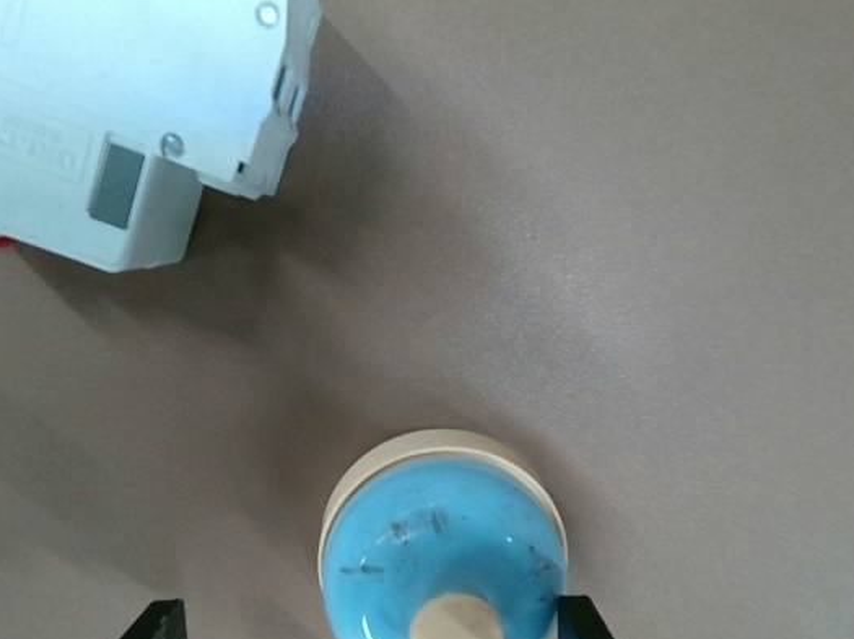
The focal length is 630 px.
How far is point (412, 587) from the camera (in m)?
0.131
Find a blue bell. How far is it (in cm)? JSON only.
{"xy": [444, 578], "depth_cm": 13.0}
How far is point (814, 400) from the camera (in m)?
0.163
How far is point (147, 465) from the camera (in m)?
0.161
